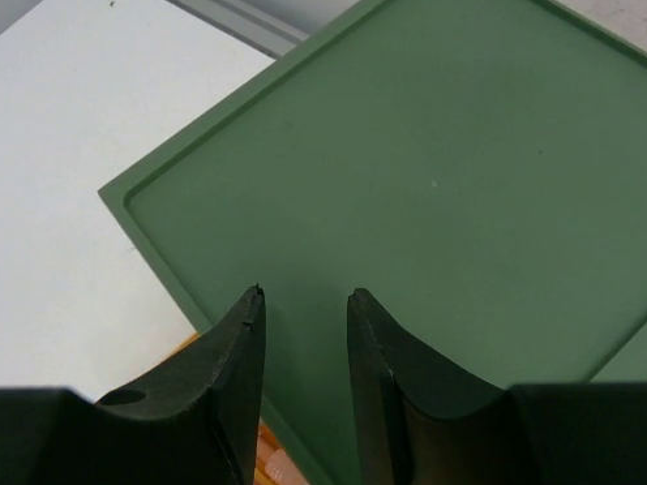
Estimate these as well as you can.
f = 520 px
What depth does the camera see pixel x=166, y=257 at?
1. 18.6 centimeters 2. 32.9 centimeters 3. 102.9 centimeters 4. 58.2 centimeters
1
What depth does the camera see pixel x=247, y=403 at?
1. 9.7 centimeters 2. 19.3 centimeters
1
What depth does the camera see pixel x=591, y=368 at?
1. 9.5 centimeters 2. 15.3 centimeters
2
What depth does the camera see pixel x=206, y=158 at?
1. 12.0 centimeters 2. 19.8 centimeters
2
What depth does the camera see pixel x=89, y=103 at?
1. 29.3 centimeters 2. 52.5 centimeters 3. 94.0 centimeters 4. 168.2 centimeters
2
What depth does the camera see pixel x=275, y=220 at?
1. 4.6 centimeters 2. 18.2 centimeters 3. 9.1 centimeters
2
